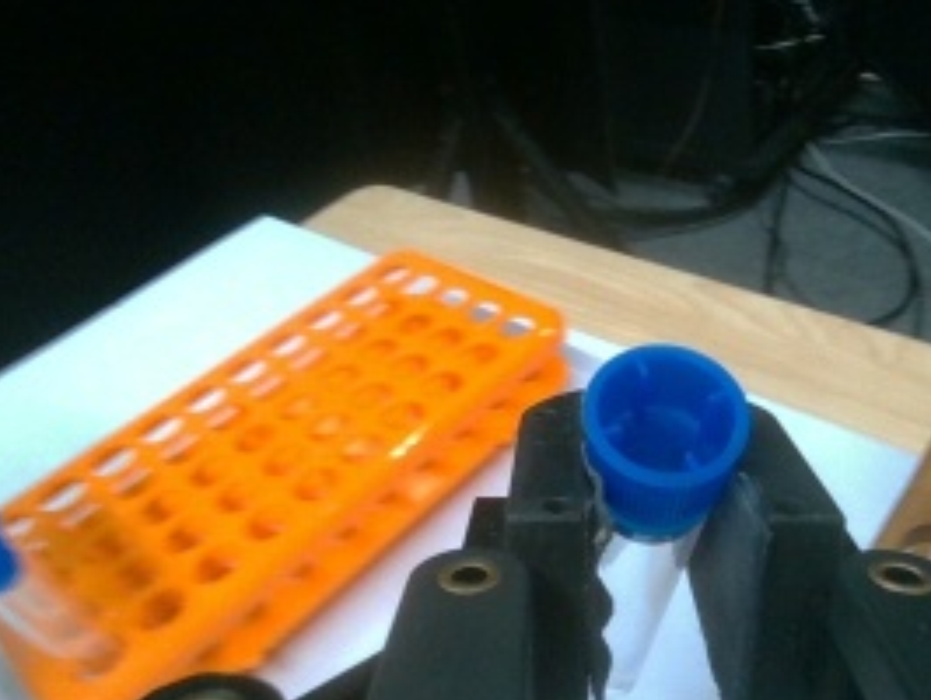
the orange rack @ column 197, row 533 longest visible dimension = 0.242 m
the orange rack @ column 197, row 533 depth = 0.290 m
